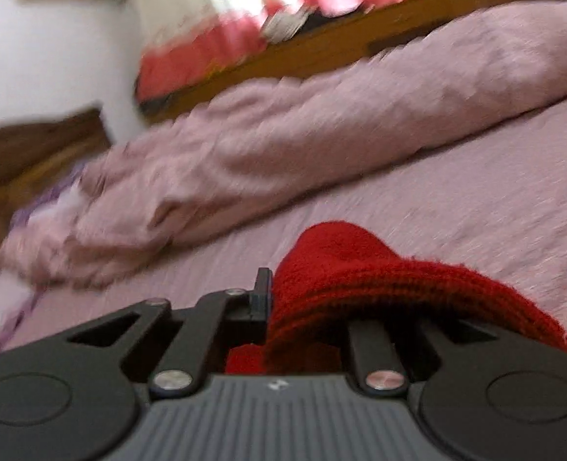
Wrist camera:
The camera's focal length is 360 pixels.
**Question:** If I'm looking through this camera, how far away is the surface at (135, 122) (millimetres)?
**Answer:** 2455 millimetres

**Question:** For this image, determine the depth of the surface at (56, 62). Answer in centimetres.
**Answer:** 176.5 centimetres

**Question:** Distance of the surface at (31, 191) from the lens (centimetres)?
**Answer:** 139.5 centimetres

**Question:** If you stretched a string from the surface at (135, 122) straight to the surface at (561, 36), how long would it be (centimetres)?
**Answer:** 261.0 centimetres

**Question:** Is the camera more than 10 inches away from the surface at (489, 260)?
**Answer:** Yes

